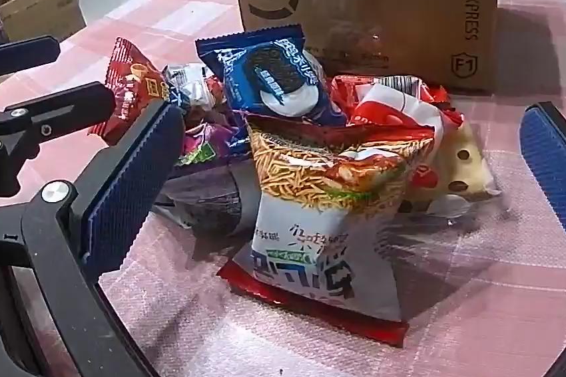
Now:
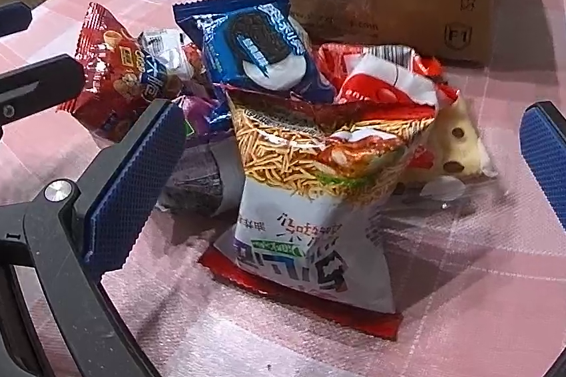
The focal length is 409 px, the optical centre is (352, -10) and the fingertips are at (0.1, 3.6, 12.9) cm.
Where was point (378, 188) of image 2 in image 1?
[382, 202]
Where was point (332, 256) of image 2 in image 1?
[341, 265]
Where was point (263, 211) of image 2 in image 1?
[277, 223]
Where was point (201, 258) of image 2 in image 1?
[220, 271]
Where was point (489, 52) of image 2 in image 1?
[495, 79]
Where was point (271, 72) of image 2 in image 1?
[286, 101]
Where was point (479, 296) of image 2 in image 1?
[482, 306]
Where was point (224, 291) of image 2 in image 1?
[241, 302]
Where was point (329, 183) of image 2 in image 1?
[336, 197]
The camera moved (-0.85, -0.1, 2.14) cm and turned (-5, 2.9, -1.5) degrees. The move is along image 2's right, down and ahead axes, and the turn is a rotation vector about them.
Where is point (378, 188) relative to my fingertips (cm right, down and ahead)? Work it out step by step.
In image 1: (382, 202)
Lens distortion: too large to triangulate
Estimated depth: about 16.5 cm
Right of the camera: about 1.2 cm
Down from the camera: about 8.7 cm
From the fingertips = (right, down, depth) - fingertips = (1.2, 8.7, 16.5) - (0.1, 3.6, 12.9) = (1.1, 5.1, 3.6) cm
Between the fingers? no
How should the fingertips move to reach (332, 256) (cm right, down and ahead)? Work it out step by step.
In image 1: (341, 265)
Lens distortion: too large to triangulate
Estimated depth: about 15.5 cm
Right of the camera: about -0.9 cm
Down from the camera: about 11.9 cm
From the fingertips = (right, down, depth) - fingertips = (-0.9, 11.9, 15.5) - (0.1, 3.6, 12.9) = (-1.0, 8.3, 2.6) cm
Between the fingers? no
